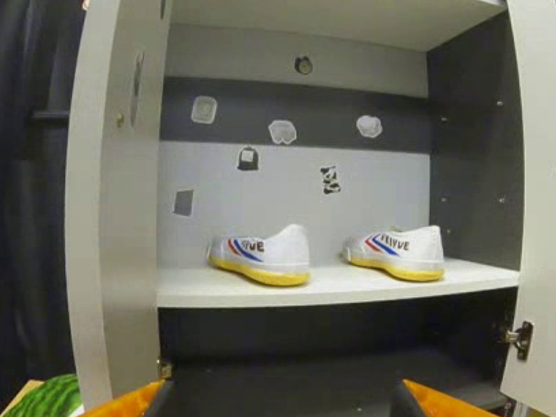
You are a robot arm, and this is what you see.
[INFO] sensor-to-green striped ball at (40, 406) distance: 459 mm
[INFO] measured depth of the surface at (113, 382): 174 mm
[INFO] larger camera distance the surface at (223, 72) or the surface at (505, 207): The surface at (223, 72)
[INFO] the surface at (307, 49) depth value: 767 mm
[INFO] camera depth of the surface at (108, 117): 172 mm
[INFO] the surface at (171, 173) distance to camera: 739 mm
